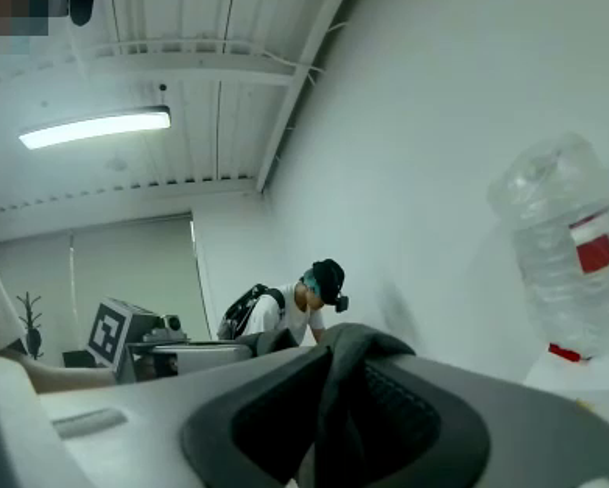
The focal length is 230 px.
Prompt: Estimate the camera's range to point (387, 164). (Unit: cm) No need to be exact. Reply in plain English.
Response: From the lens, point (387, 164) is about 108 cm away.

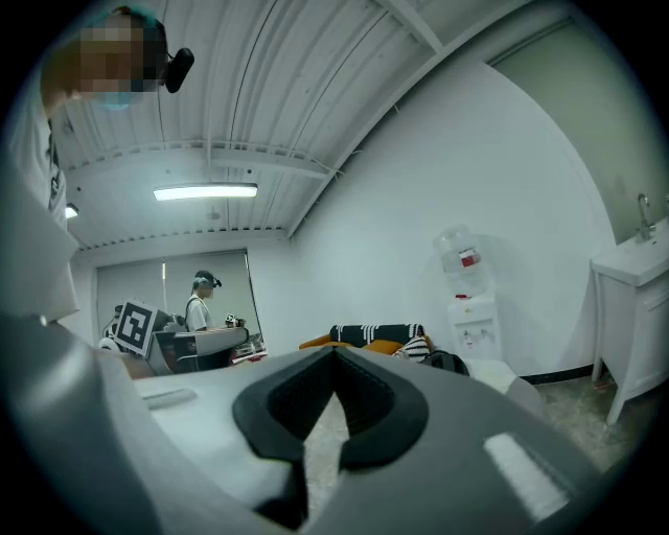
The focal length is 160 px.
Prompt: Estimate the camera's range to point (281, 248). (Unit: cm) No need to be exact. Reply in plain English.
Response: From the lens, point (281, 248) is about 345 cm away.

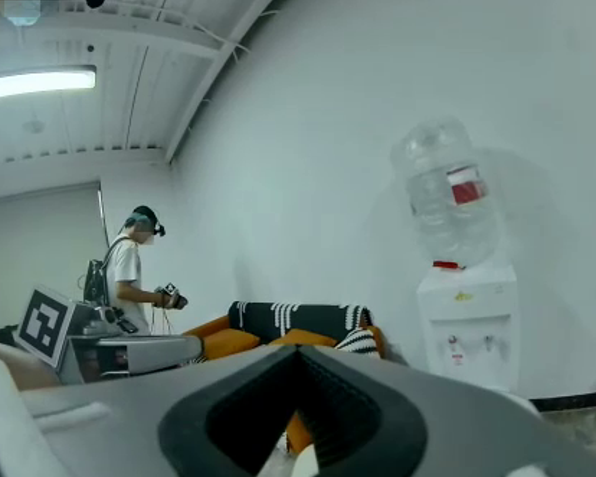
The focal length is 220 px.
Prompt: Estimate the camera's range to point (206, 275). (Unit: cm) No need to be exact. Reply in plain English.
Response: From the lens, point (206, 275) is about 260 cm away.

